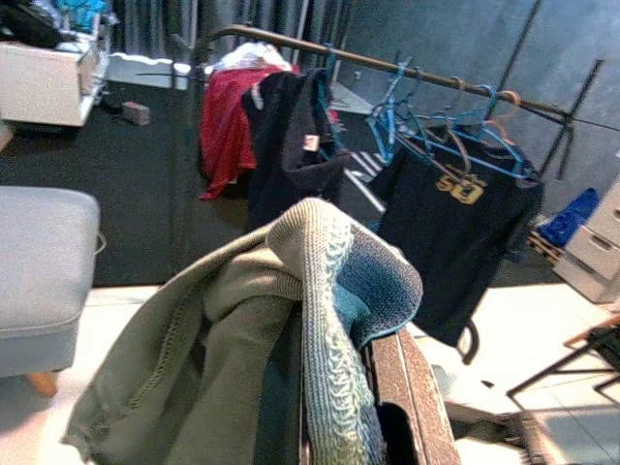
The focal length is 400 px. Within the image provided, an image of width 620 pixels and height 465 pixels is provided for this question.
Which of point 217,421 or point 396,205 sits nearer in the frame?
point 217,421

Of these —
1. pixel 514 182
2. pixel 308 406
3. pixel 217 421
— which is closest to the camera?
pixel 308 406

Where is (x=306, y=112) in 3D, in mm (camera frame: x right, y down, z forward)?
(-13, -222, 743)

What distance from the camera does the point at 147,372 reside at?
0.131 meters

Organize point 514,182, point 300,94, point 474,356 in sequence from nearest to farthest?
point 300,94, point 514,182, point 474,356

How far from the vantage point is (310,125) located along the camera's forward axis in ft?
2.431

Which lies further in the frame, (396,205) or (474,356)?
(474,356)

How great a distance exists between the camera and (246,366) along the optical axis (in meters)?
0.104

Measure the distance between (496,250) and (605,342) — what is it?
363 millimetres

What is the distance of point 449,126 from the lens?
913 mm

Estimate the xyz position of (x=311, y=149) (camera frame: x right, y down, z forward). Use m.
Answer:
(-0.004, -0.152, 0.742)

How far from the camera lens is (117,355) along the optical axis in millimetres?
133

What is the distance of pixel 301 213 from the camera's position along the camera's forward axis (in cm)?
8.2

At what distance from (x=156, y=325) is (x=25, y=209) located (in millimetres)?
998

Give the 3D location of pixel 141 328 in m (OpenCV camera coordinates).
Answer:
(-0.057, 0.033, 0.130)

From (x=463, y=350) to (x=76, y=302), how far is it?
3.819ft

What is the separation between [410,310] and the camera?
82mm

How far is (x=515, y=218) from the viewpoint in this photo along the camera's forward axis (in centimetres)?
96.3

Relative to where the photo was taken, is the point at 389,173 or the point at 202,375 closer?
the point at 202,375

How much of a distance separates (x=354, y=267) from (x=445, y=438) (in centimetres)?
3.4

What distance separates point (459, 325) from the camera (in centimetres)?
113.5

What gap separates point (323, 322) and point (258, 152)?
2.599 ft

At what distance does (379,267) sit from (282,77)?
0.787m
